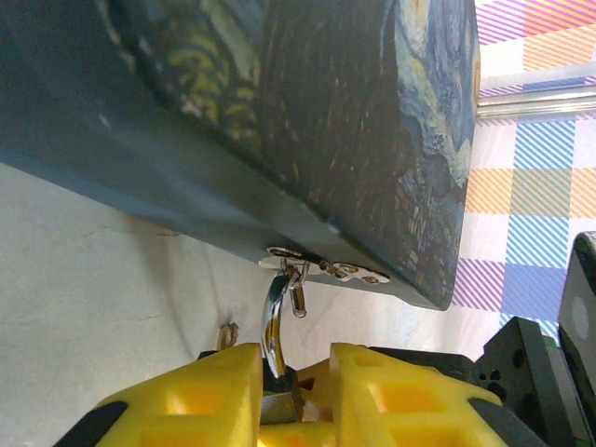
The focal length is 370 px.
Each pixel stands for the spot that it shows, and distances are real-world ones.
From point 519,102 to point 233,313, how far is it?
2.376ft

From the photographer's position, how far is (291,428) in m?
0.111

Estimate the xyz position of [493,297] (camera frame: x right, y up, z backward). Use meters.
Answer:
(0.352, -0.128, -0.637)

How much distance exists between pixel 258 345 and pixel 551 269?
68.1 centimetres

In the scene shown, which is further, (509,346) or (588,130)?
(588,130)

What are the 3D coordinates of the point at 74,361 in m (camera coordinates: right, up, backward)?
(-0.059, -0.037, -0.098)

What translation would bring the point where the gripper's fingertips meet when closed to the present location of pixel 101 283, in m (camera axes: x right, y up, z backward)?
(-0.055, 0.019, -0.010)

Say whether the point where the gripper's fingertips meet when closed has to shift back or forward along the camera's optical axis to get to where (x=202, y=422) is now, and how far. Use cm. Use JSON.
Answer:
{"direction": "back", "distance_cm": 3.5}

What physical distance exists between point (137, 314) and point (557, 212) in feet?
2.342

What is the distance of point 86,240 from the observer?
0.322 feet

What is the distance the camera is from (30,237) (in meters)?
0.087

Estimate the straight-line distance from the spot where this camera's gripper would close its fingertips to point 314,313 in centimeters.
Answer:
11.9

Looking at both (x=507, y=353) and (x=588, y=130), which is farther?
(x=588, y=130)

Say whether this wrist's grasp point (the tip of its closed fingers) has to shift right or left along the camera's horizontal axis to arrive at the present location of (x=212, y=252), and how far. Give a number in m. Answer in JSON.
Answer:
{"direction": "left", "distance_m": 0.031}

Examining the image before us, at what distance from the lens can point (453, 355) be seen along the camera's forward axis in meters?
0.124

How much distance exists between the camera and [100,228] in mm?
101

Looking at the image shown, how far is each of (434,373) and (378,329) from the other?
0.820 feet

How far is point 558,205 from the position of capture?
2.036 ft

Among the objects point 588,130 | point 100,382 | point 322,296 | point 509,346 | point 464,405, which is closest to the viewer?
point 464,405

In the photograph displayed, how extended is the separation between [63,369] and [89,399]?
0.52 inches

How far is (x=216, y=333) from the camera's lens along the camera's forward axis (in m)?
0.144

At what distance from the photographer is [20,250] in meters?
0.085

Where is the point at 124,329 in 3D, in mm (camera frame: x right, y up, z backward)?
(-51, -32, -110)

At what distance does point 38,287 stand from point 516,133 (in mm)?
783

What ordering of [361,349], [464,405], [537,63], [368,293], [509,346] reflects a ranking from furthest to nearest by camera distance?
[537,63]
[368,293]
[509,346]
[361,349]
[464,405]

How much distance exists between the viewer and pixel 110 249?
10.4 centimetres

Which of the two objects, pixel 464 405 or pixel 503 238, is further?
pixel 503 238
